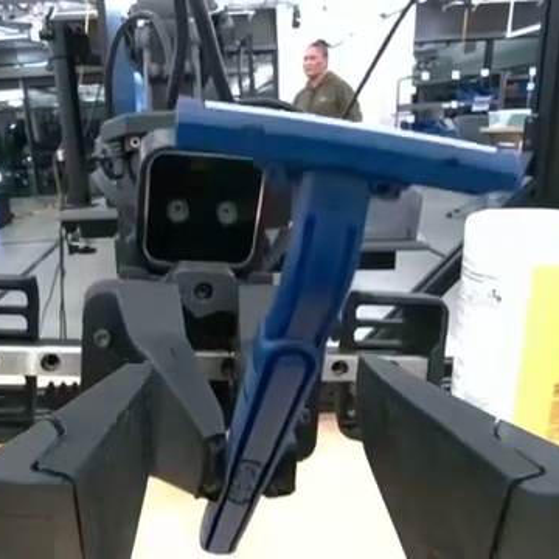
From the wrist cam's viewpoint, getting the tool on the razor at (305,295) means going up.
